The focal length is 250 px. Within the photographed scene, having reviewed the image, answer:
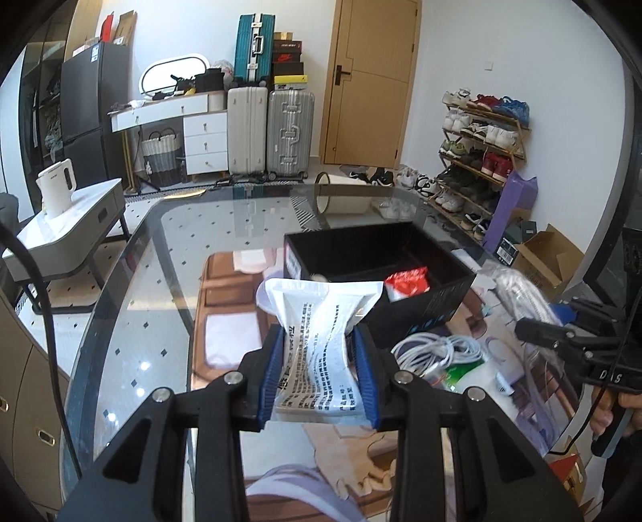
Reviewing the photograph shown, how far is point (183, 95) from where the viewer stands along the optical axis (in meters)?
1.261

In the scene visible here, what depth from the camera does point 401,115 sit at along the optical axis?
2.153 meters

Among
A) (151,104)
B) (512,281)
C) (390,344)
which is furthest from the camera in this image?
(151,104)

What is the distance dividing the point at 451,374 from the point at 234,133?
1887 millimetres

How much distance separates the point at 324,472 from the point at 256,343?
13.4 cm

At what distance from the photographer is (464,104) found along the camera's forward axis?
1.198 metres

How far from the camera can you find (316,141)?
7.182ft

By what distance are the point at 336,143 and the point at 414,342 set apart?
2423mm

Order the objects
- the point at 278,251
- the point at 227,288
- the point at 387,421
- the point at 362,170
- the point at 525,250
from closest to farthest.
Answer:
the point at 387,421, the point at 227,288, the point at 278,251, the point at 525,250, the point at 362,170

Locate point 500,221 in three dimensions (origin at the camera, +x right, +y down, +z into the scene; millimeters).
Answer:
(1076, -268, 1160)

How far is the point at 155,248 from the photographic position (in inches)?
13.16

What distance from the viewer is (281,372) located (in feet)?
0.363

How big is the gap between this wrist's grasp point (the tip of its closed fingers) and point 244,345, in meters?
0.121

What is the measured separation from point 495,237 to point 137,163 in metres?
2.809

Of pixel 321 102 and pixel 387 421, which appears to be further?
pixel 321 102

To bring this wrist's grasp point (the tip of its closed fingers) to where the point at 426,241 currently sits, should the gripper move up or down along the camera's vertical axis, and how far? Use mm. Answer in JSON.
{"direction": "up", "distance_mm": 67}

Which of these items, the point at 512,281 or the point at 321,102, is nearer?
the point at 512,281

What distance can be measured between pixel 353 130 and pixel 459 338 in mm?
2435

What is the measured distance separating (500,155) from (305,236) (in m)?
1.589

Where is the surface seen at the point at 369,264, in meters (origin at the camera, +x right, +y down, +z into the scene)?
(0.064, -0.003, 0.317)

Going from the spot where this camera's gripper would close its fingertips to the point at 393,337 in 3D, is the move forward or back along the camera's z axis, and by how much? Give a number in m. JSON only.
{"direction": "forward", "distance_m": 0.091}

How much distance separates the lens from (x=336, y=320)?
116 millimetres

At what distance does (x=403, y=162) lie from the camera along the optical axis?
2.438 metres

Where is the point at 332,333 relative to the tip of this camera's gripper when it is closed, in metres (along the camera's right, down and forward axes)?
(0.006, -0.004, -0.019)

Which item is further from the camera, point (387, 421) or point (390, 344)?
point (390, 344)

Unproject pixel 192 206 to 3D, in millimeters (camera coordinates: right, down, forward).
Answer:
(-270, -127, 462)

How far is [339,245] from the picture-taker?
277 millimetres
